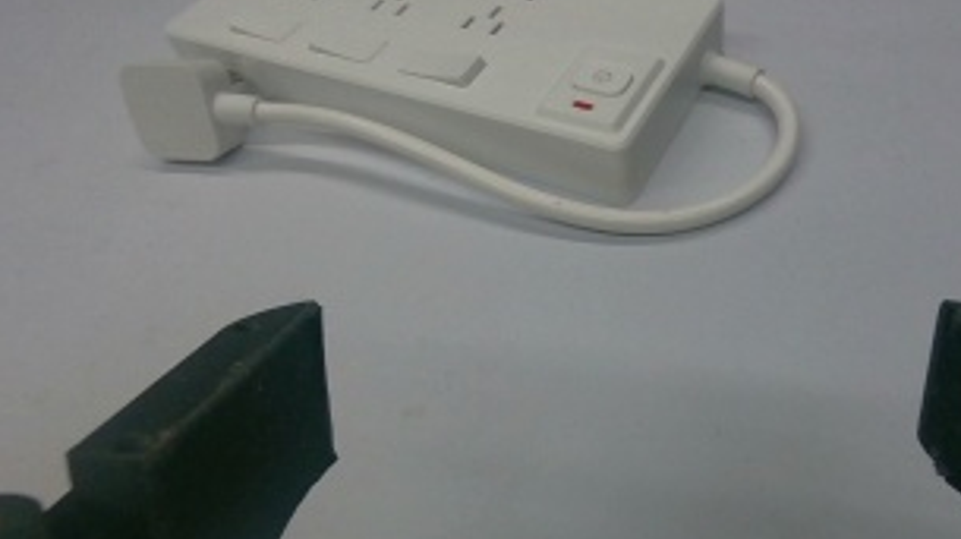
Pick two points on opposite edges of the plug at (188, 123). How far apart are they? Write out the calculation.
Actual span ~ 3.6 cm
Edge pixels: (169, 62), (201, 161)
Span in the image = sqrt((201 - 169)**2 + (161 - 62)**2) = 104 px
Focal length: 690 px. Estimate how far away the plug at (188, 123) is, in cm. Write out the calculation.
Depth = focal length * actual span / span in the image = 690 * 3.6 / 104 = 23.9 cm
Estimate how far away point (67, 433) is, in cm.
19.5
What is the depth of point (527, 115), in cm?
21.5
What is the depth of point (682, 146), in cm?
23.3
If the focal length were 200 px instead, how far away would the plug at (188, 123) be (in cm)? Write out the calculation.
Depth = focal length * actual span / span in the image = 200 * 3.6 / 104 = 6.9 cm
